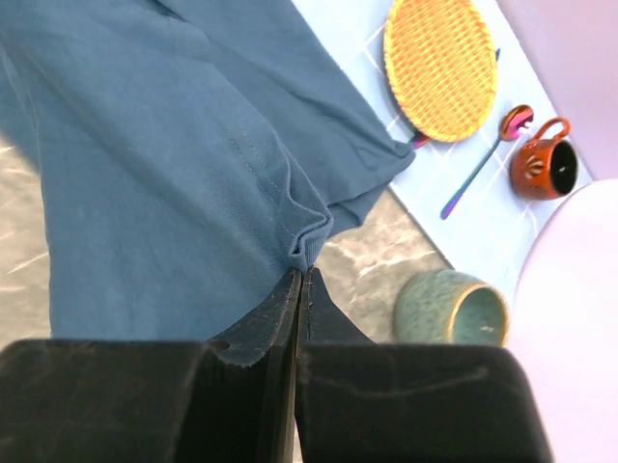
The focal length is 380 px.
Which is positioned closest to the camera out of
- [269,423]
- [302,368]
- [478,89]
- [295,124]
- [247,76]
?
[302,368]

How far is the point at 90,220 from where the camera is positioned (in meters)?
0.264

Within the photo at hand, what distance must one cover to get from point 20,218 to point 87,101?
96mm

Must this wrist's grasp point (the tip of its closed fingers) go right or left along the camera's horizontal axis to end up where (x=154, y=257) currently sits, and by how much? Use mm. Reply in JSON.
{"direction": "left", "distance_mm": 114}

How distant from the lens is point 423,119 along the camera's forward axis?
1.372ft

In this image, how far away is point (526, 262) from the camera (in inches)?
22.02

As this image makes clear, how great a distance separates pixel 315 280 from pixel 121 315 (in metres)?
0.208

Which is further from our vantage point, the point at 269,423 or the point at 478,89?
the point at 478,89

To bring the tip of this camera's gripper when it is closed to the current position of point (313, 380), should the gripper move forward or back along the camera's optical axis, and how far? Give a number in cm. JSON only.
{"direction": "back", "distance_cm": 11.7}

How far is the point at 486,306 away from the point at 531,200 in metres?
0.234

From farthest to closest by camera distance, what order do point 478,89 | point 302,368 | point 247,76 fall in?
point 478,89
point 247,76
point 302,368

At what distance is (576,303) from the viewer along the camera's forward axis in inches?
18.62

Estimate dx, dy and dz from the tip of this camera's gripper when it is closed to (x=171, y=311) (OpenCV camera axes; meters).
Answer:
(-0.103, 0.043, 0.134)

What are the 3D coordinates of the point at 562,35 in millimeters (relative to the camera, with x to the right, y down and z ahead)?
(314, -248, 479)

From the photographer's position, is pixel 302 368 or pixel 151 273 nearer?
pixel 302 368

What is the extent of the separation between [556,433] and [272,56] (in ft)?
1.540

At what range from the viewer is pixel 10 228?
0.260m

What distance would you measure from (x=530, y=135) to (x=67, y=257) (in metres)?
0.577

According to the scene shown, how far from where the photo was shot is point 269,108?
1.124 ft

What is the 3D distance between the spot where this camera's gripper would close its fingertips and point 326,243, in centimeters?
23.5

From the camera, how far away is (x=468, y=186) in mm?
484

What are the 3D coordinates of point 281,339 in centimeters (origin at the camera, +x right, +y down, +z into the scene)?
(-0.7, 2.3, 8.0)

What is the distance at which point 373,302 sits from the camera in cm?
41.6

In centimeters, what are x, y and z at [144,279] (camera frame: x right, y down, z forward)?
(-12.6, 3.7, 27.7)

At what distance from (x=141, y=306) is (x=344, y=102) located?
0.839 ft

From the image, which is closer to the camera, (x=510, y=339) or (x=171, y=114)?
(x=171, y=114)

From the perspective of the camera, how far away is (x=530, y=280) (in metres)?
0.542
